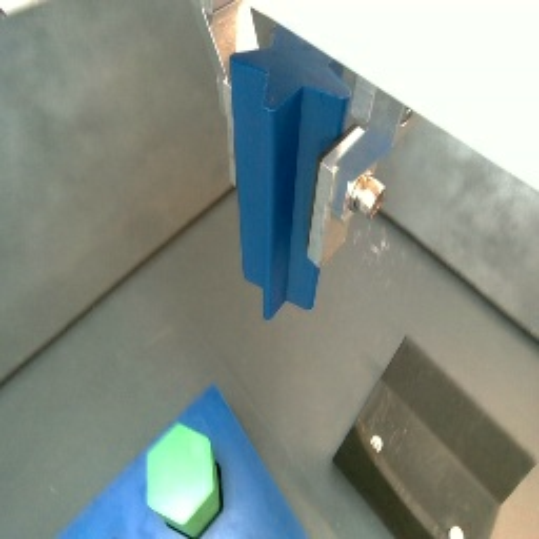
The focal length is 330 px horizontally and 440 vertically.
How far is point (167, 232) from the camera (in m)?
0.39
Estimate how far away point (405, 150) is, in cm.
40.7
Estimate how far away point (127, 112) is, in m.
0.35
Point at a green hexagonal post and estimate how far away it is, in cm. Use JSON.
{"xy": [182, 481], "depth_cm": 18.6}
